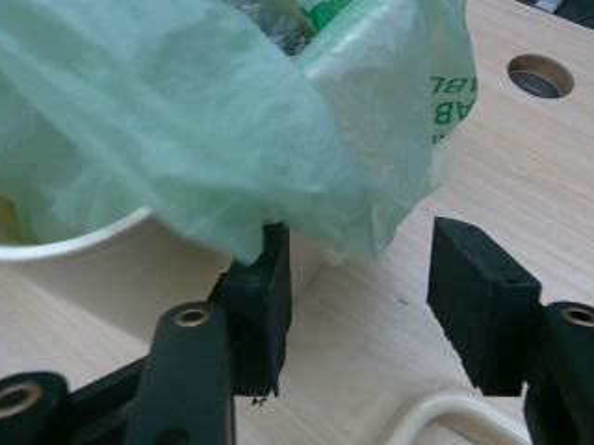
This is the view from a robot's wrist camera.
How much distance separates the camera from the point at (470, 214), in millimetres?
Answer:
233
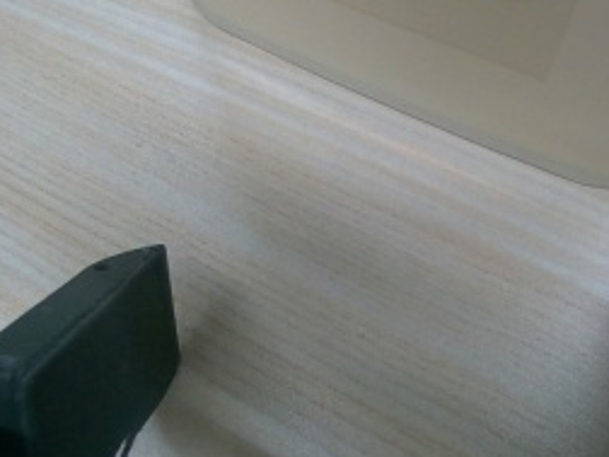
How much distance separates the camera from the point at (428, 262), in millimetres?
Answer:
104
